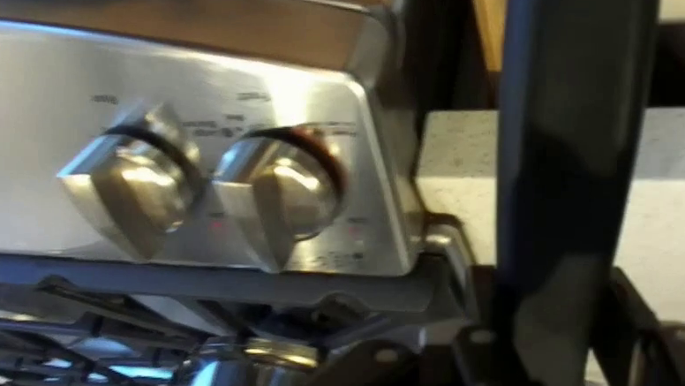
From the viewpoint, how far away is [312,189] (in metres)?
0.261

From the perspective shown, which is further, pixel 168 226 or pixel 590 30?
pixel 168 226

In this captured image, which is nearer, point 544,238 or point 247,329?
point 544,238

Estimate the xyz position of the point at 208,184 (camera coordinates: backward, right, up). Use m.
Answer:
(-0.297, -0.058, 0.003)

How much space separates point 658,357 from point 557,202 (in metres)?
0.036

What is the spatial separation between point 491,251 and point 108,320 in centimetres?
27.5

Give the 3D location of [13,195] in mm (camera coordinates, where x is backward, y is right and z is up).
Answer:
(-349, -163, -2)

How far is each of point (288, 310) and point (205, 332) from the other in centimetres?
8.6

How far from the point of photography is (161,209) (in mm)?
293

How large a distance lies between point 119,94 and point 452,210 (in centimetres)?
14.9

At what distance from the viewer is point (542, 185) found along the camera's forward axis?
127 mm

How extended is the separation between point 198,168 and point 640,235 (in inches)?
7.89

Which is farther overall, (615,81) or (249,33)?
(249,33)

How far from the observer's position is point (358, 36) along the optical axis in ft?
0.808

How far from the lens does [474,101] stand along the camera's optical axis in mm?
316

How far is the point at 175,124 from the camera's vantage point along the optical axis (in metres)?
0.277

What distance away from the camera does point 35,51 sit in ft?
0.891

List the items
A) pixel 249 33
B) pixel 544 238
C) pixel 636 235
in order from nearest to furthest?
pixel 544 238
pixel 249 33
pixel 636 235

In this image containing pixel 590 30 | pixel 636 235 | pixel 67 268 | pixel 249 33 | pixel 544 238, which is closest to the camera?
pixel 590 30

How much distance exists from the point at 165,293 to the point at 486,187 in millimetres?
189

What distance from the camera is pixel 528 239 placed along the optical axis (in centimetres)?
13.4

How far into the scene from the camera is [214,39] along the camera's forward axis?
251 millimetres

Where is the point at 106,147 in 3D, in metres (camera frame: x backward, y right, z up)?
(-0.278, -0.094, 0.018)
